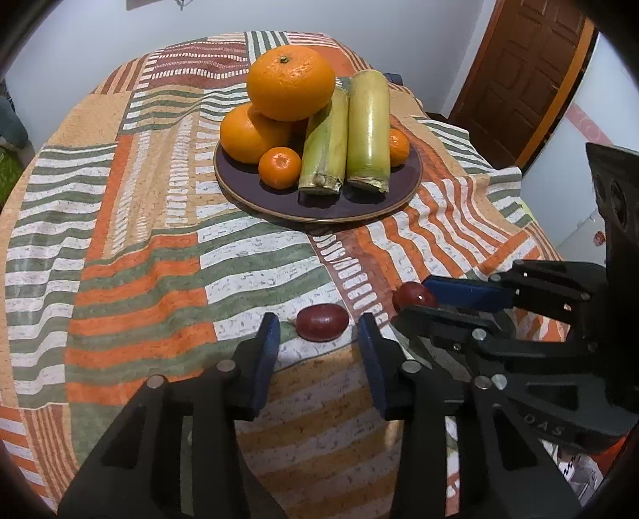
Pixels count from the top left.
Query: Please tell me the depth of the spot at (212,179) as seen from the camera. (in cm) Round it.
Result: 18
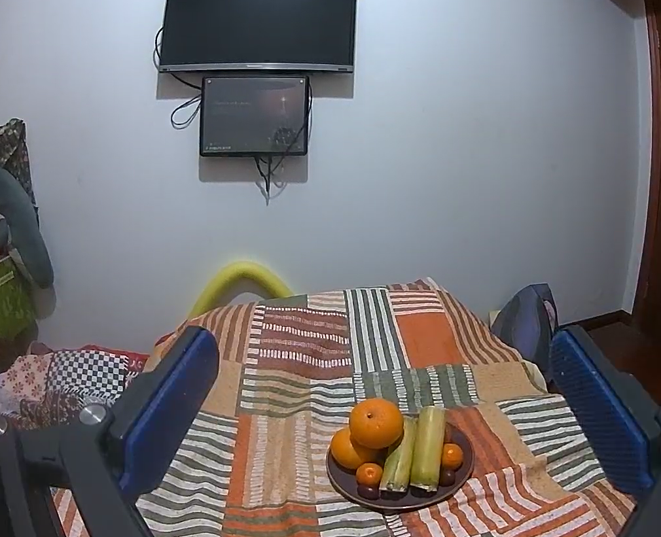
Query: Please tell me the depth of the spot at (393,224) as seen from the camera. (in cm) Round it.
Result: 160
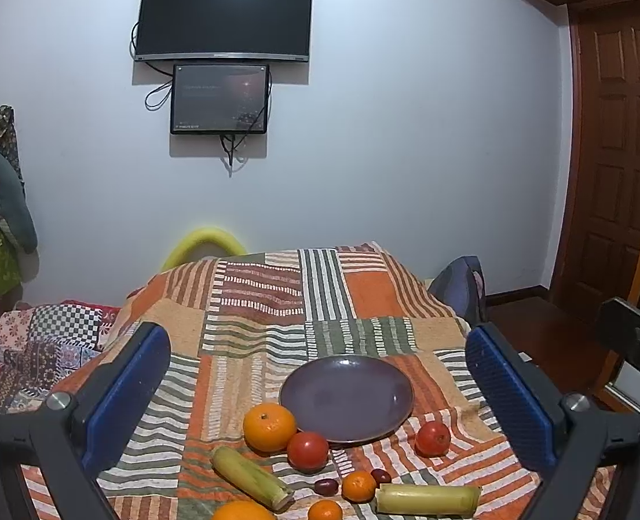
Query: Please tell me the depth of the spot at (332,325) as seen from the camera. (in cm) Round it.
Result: 71
